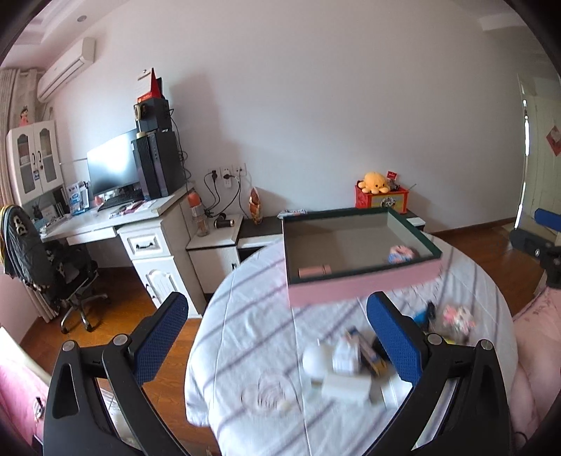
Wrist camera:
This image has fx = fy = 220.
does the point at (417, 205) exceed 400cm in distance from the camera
Nope
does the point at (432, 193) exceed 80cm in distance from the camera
Yep
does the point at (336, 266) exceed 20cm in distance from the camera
Yep
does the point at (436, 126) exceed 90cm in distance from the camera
Yep
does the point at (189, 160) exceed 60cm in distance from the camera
Yep
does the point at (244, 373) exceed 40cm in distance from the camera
Nope
